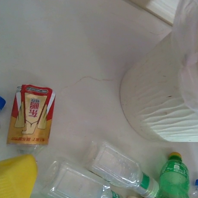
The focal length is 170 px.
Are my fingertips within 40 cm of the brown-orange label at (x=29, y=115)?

Yes

